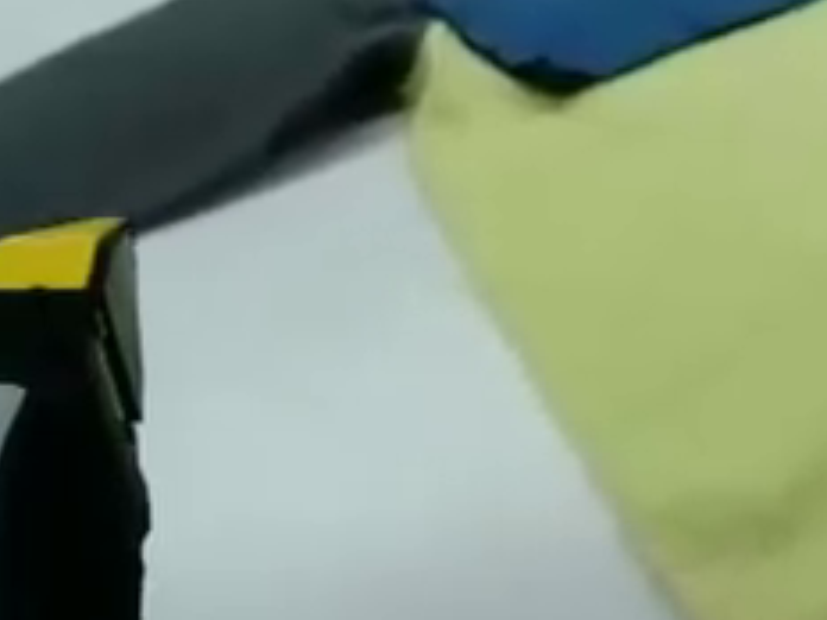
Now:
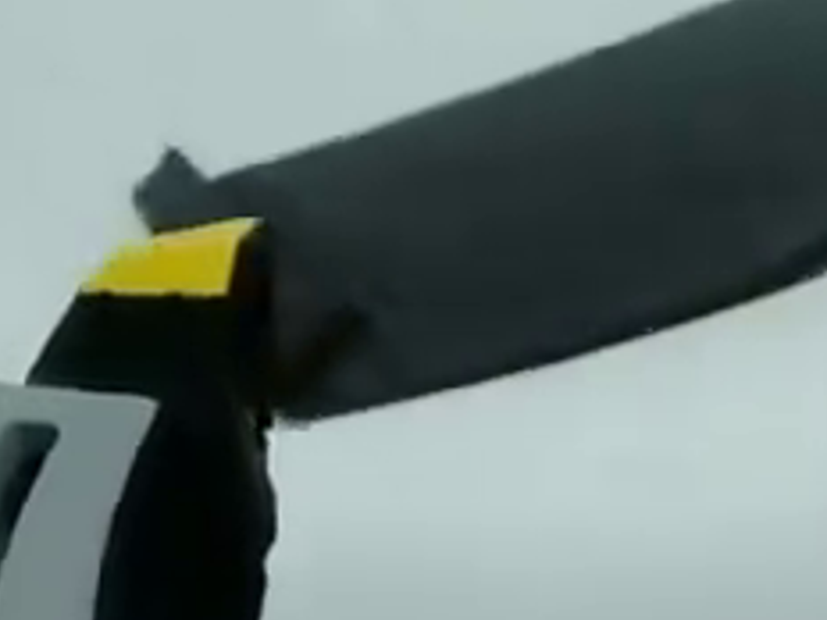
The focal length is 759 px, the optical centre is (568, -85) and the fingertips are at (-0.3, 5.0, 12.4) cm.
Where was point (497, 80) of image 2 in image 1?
[19, 68]
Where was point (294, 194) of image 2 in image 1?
out of view
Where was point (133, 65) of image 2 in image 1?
out of view
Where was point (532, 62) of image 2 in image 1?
[47, 50]
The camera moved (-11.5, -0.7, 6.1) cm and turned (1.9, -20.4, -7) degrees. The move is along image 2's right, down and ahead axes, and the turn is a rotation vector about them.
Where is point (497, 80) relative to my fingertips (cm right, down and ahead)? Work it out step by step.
In image 1: (19, 68)
Lens distortion: too large to triangulate
Depth ≈ 26.7 cm
Right of the camera = (x - centre x) · depth / focal length = (497 - 568) · 26.7 / 759 = -2.5 cm
Down from the camera = (y - centre y) · depth / focal length = (80 - (-85)) · 26.7 / 759 = 5.8 cm
From the fingertips = (right, down, depth) - fingertips = (-2.5, 5.8, 26.7) - (-0.3, 5.0, 12.4) = (-2.2, 0.8, 14.3) cm
Between the fingers? no
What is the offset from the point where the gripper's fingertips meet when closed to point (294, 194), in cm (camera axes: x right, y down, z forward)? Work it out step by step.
In image 1: out of view, so can't triangulate
Depth ≈ 21.0 cm
Right of the camera ≈ -8.4 cm
Down from the camera ≈ 8.5 cm
From the fingertips = (right, down, depth) - fingertips = (-8.4, 8.5, 21.0) - (-0.3, 5.0, 12.4) = (-8.1, 3.5, 8.6) cm
Between the fingers? no
